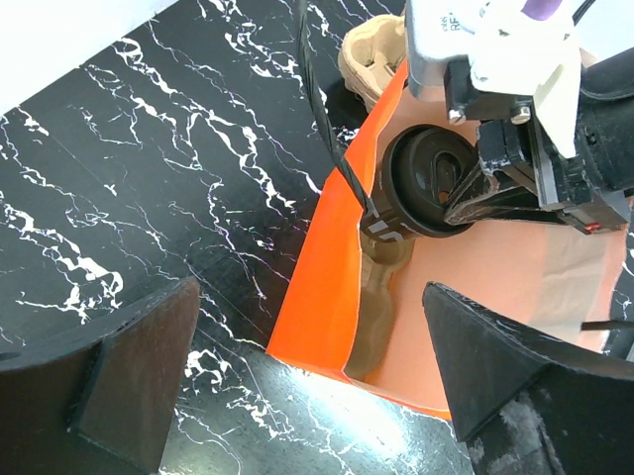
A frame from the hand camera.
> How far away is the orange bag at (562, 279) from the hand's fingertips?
Something like 162mm.
